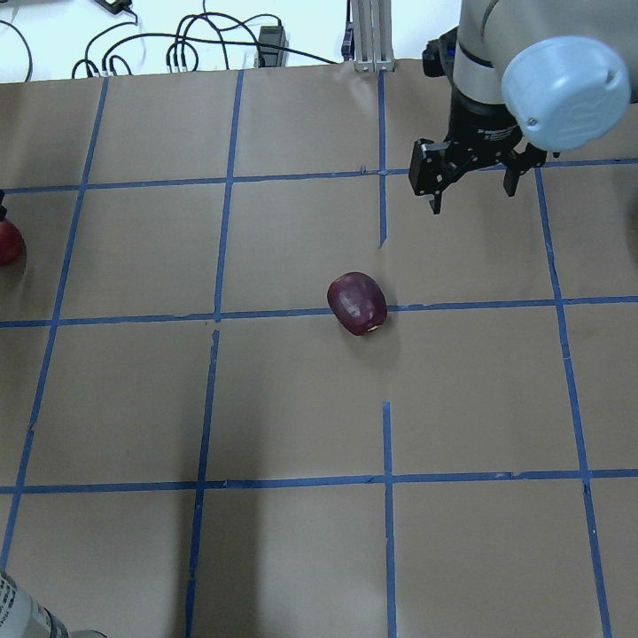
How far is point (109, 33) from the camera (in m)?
1.252
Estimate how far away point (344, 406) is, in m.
0.829
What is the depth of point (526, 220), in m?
0.934
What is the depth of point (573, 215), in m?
0.934
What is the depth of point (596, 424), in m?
0.802
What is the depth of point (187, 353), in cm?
87.2
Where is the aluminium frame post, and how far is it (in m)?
(371, 19), 0.973 m
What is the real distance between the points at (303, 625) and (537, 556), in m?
0.287
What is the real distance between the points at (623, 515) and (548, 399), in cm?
16.4
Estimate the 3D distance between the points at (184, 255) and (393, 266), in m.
0.320
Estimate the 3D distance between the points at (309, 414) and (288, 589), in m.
0.216
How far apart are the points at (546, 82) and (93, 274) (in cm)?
76.1
